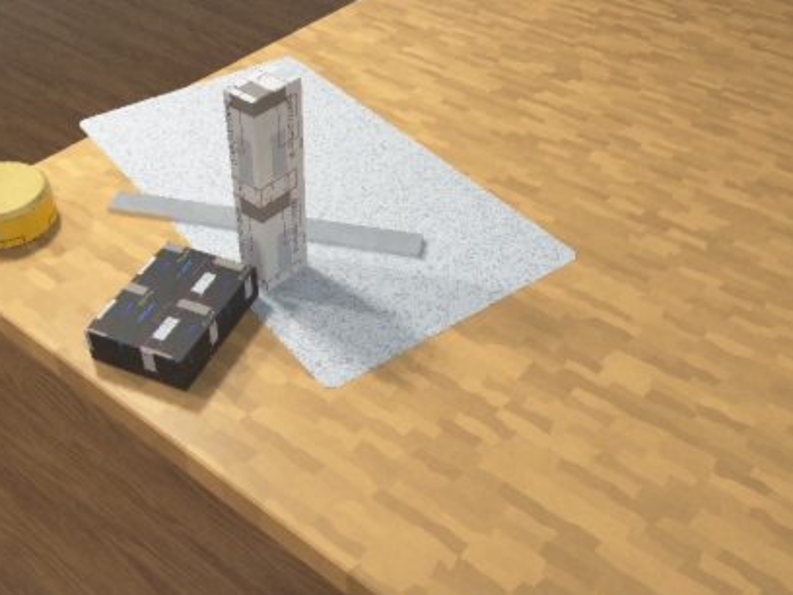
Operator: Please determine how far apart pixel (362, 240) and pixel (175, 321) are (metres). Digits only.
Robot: 0.183
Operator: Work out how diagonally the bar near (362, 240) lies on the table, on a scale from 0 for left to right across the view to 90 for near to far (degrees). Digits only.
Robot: 10
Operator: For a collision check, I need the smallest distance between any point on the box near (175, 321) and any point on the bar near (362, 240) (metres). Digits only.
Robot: 0.060
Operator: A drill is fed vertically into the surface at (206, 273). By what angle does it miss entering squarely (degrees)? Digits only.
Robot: 0
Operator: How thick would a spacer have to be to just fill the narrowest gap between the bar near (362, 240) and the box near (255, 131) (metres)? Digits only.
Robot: 0.016
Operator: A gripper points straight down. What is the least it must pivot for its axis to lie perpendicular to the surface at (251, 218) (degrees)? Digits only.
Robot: 90
